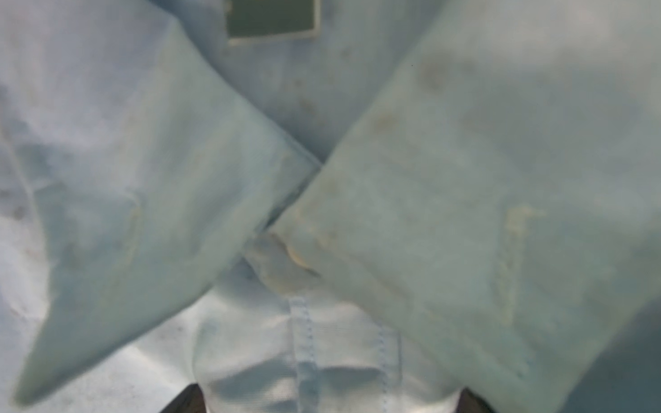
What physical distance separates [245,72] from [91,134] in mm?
44

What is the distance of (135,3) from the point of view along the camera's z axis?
7.6 centimetres

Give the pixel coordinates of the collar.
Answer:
[146, 191]

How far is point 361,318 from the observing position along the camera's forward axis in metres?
0.104

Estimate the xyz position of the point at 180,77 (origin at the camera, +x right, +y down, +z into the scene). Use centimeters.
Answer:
(-3.8, -3.0, 7.7)

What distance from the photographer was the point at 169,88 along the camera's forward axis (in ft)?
0.256

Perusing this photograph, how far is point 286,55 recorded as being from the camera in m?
0.076

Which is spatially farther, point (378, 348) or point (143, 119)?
point (378, 348)

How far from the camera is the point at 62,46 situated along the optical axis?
78 mm

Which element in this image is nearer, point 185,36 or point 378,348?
point 185,36

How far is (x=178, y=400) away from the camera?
8.0 centimetres

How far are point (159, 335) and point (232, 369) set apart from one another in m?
0.030

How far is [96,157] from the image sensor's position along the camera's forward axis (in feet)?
0.267

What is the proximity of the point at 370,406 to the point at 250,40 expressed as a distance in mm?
116

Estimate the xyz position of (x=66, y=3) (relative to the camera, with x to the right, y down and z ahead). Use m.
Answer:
(-0.065, -0.046, 0.076)

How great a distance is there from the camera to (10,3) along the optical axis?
0.253 ft

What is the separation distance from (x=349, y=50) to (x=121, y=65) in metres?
0.057
